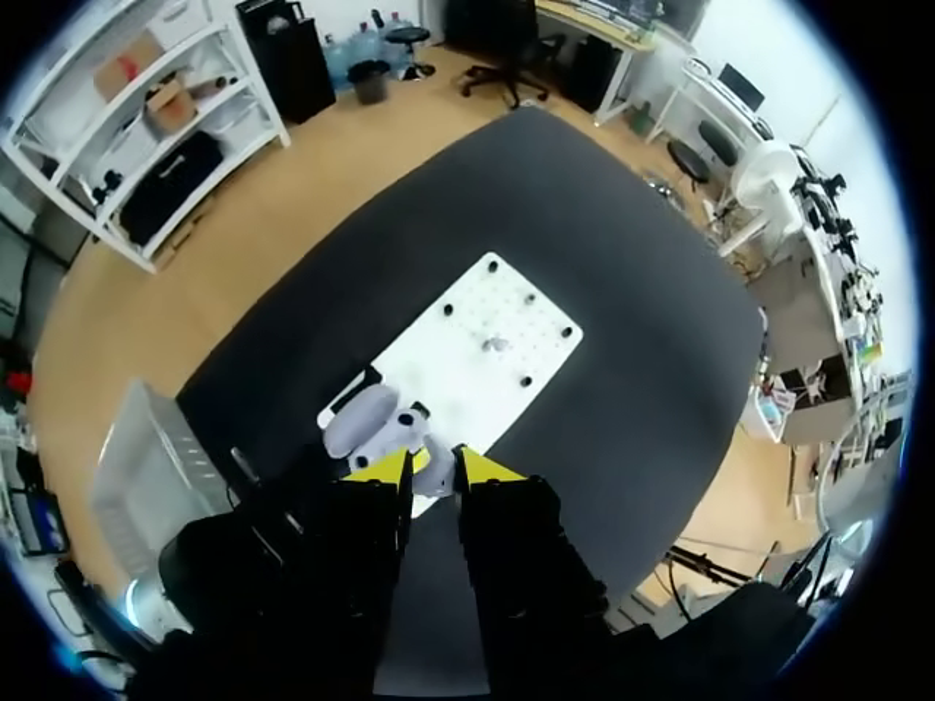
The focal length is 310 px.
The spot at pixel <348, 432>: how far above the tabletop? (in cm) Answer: ~18.9 centimeters.
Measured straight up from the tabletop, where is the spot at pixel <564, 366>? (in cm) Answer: ~0.0 centimeters.
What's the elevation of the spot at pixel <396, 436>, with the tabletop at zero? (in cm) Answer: ~17.9 centimeters.
